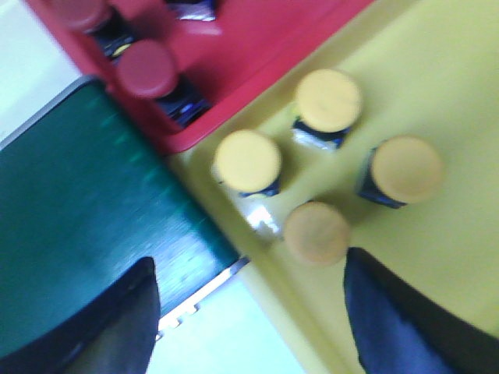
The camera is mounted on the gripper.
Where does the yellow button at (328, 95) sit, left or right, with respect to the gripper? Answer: right
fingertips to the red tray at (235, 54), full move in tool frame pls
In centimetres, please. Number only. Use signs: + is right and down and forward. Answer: (-1.4, -5.5, +22.9)
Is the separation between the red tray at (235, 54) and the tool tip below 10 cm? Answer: No
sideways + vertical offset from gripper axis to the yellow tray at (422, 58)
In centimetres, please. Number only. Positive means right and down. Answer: (+12.8, -5.2)
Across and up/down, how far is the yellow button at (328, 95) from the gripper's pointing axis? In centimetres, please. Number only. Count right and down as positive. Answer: (+4.4, -3.7)
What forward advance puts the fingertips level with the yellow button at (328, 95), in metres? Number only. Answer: 0.130
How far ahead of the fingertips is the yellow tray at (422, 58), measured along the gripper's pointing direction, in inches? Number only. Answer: 8.3
